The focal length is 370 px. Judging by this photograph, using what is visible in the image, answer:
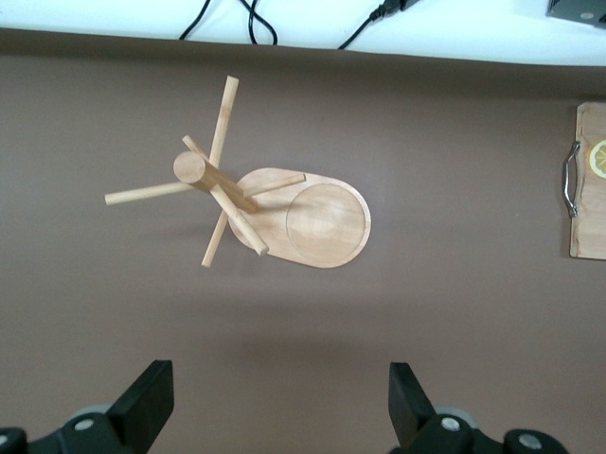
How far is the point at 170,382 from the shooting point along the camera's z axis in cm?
15.0

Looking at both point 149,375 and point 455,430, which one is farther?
point 149,375

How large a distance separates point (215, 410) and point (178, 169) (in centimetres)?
42.5

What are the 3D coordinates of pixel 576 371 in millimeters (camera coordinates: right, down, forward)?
(413, 215, 557)

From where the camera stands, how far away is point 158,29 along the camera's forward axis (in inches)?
22.74

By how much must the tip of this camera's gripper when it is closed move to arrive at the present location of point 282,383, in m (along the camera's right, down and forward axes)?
(-0.025, 0.170, 0.392)

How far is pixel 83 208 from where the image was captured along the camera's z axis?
22.17 inches

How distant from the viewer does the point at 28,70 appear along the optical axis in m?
0.569

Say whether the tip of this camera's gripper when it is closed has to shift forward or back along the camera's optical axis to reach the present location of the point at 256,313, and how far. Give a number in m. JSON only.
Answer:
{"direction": "forward", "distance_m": 0.395}

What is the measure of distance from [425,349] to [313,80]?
44.9 centimetres

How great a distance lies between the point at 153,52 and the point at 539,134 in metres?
0.615

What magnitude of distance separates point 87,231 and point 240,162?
260 mm

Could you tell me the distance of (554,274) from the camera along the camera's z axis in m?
0.561

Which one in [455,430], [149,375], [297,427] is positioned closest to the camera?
[455,430]

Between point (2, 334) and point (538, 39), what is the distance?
0.948 meters

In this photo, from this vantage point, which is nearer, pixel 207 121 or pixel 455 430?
pixel 455 430

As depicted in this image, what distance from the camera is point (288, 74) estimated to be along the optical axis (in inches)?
22.43

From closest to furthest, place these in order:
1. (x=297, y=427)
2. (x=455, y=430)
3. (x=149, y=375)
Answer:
(x=455, y=430), (x=149, y=375), (x=297, y=427)

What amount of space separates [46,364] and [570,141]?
878mm

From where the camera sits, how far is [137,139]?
0.566 meters

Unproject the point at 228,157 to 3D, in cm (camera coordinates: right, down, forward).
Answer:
(-11.9, -11.3, 56.6)

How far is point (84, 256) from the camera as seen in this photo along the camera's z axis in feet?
1.841

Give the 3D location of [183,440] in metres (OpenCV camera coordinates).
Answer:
(-0.187, 0.319, 0.553)

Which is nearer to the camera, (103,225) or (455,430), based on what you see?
(455,430)

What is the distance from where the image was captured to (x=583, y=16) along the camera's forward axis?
1.859 feet

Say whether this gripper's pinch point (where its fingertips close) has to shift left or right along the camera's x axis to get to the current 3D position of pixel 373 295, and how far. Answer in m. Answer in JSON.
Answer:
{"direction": "right", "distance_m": 0.113}

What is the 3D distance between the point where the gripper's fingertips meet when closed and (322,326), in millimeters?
405
